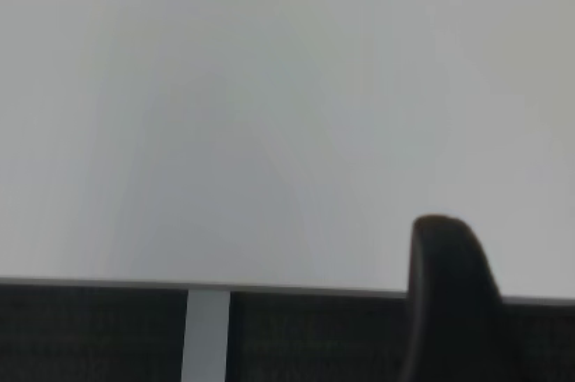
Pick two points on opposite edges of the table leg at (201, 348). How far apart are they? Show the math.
Actual size ≈ 6.1 cm
Endpoints: (185, 348), (225, 350)
Size in the image = √((225 − 185)² + (350 − 348)²) = 40 px
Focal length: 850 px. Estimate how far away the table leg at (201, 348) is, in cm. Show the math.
Depth = focal length × actual size ÷ size in the image = 850 × 6.1 ÷ 40 = 129.6 cm
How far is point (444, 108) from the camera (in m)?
0.511
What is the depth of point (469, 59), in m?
0.523
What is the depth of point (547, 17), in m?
0.534
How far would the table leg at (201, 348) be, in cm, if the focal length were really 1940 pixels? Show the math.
Depth = focal length × actual size ÷ size in the image = 1940 × 6.1 ÷ 40 = 295.9 cm
